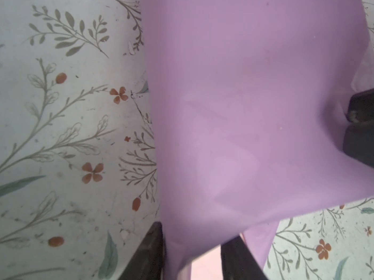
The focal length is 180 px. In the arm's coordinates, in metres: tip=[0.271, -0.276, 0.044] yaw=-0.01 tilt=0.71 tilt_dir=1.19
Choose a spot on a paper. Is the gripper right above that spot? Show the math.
Paper: pixel (229, 95)
Going straight down, the gripper lands at: (175, 212)
Error right in the image ≈ 0.005 m
Error up in the image ≈ 0.058 m
Image right, in the arm's axes = (cos(yaw), sin(yaw)) = (cos(-0.01), sin(-0.01)) = (1.000, -0.010)
Image up, in the arm's axes = (-sin(yaw), cos(yaw)) = (0.010, 1.000)
Move = error right × image right + error up × image up = 0.005 × (1.000, -0.010) + 0.058 × (0.010, 1.000) = (0.006, 0.058) m
New position = tip + move = (0.271, -0.276) + (0.006, 0.058) = (0.277, -0.218) m
Distance to move = √(0.006² + 0.058²) = 0.058 m
Lined up (within 0.02 m)? 0.058 ≥ 0.02, so no
